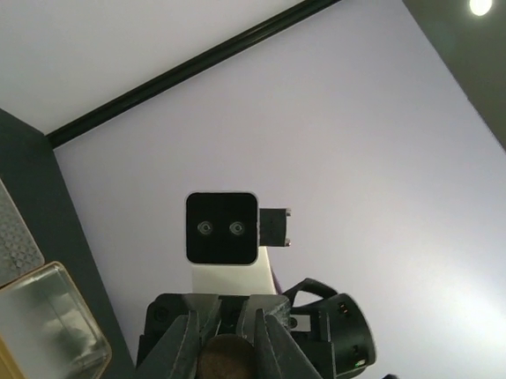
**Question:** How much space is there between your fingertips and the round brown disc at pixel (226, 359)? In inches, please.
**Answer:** 0.6 inches

